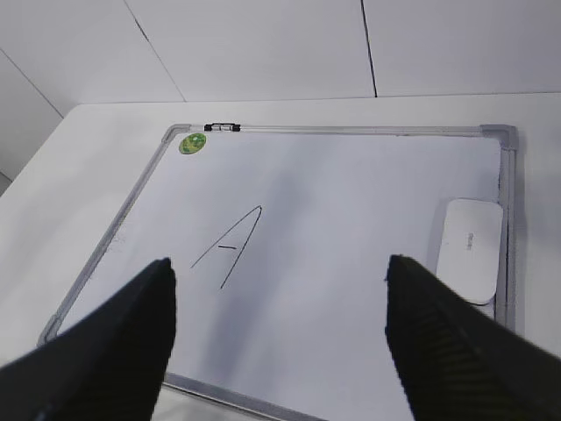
1. Say the depth of pixel (385, 71).
(A) 694 mm
(B) 168 mm
(C) 341 mm
(D) 83 mm
A
2. Where along the depth axis is pixel (28, 295), counting from the camera?
(A) 699 mm
(B) 326 mm
(C) 1497 mm
A
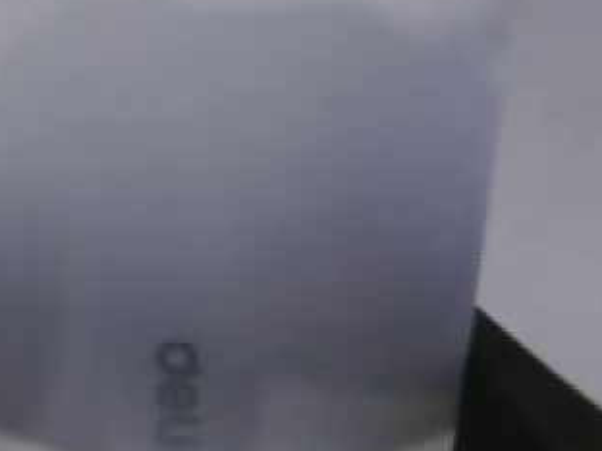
3. Say the depth of pixel (251, 211).
(A) 46 mm
(B) 90 mm
B
4. Where along the depth axis is pixel (483, 95), counting from the camera?
(A) 554 mm
(B) 172 mm
(C) 96 mm
(D) 309 mm
D
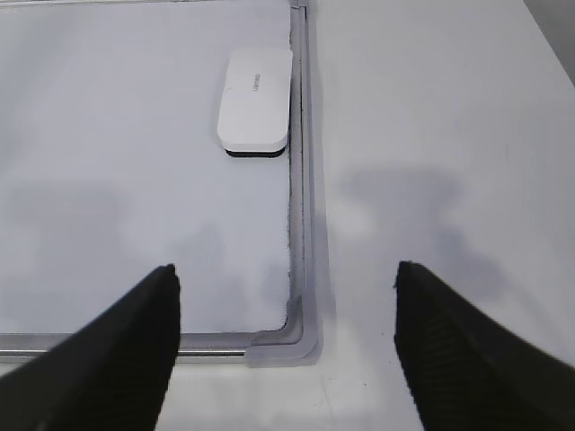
5. Say the depth of pixel (148, 206).
(A) 694 mm
(B) 364 mm
B
6. Where along the depth axis is pixel (516, 292), counting from the camera?
(A) 320 mm
(B) 161 mm
A
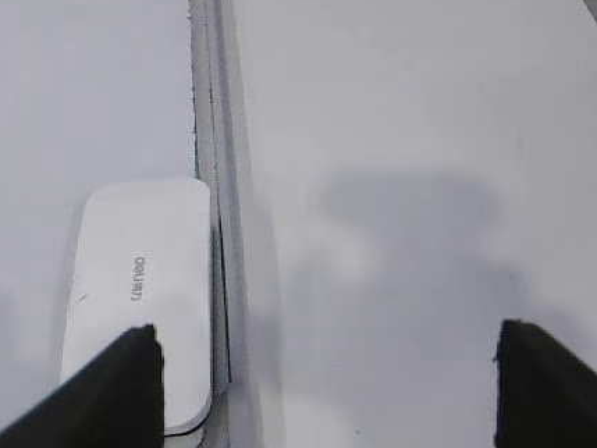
7. Say the depth of pixel (313, 114).
(A) 701 mm
(B) 430 mm
B
8. Where along the depth axis is pixel (362, 365), counting from the camera?
(A) 984 mm
(B) 683 mm
(C) 329 mm
(D) 474 mm
C
